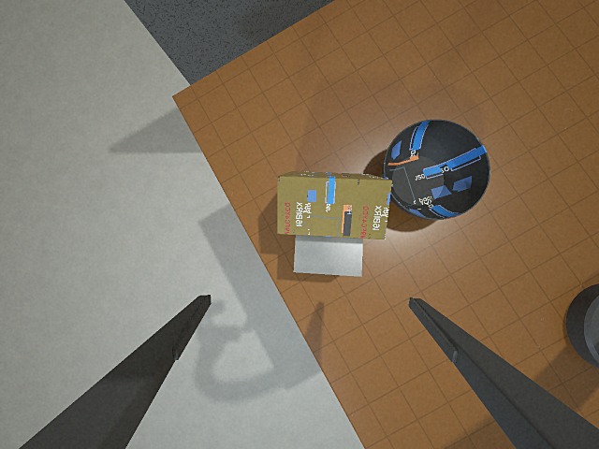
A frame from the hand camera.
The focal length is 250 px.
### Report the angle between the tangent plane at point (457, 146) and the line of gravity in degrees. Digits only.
23

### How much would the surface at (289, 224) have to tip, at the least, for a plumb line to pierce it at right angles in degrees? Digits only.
19

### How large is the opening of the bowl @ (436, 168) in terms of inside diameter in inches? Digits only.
4

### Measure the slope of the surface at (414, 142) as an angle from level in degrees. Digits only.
57

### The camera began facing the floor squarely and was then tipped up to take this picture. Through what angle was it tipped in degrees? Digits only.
6

